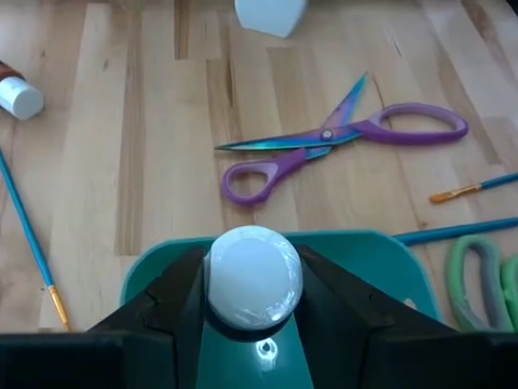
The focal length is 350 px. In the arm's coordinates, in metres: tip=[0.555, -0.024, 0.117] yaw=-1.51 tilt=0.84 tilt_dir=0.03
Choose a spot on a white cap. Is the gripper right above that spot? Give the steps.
White cap: pixel (254, 308)
Where the gripper would land: (249, 258)
Error right in the image ~ -0.001 m
Error up in the image ~ -0.018 m
Image right, in the arm's axes = (cos(yaw), sin(yaw)) = (cos(-1.51), sin(-1.51)) = (0.061, -0.998)
Image up, in the arm's axes = (-sin(yaw), cos(yaw)) = (0.998, 0.061)
Move = error right * image right + error up * image up = -0.001 * (0.061, -0.998) + (-0.018) * (0.998, 0.061) = (-0.018, 0.000) m
Target = tip + move = (0.555, -0.024) + (-0.018, 0.000) = (0.537, -0.024) m
Length of the move = sqrt((-0.018)**2 + 0.000**2) = 0.018 m
Lined up (within 0.02 m)? 0.018 < 0.02, so yes
